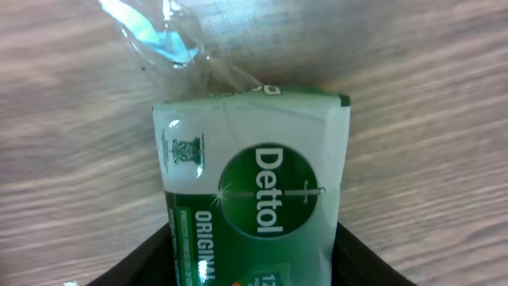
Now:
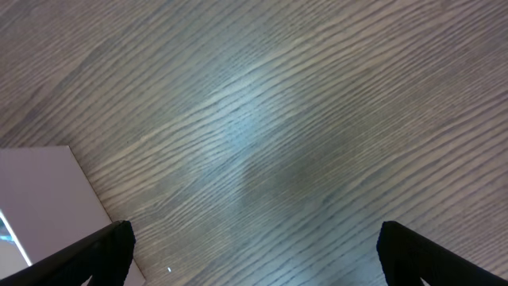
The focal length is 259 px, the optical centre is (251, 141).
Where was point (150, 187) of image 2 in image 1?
[43, 77]
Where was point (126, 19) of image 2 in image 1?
out of view
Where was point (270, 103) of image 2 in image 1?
out of view
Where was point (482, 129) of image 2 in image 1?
out of view
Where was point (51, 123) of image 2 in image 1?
out of view
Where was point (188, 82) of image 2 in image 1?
out of view
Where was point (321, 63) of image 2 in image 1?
out of view
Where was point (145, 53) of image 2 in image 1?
out of view
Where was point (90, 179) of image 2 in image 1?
out of view
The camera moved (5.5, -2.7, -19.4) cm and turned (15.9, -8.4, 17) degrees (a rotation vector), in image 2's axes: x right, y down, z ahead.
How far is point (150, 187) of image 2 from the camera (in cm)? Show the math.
In image 1: (43, 77)
Lens distortion: small
Without the rotation = (43, 77) rotated by (-15.9, 8.4, -17) degrees = (100, 204)
Shift in x = 100 - 150 = -50 px
Pixels from centre = 100 - 251 = -151 px
Depth = (focal length · move right - pixels from centre · move ahead) / shift = (259 · 5.5 - (-151) · (-19.4)) / (-50) = (1424.5 - 2929.4) / (-50) = -1504.9 / (-50) = 30.1 cm
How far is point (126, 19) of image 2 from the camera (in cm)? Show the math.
In image 1: out of view, so can't triangulate
Estimated depth ≈ 29.8 cm
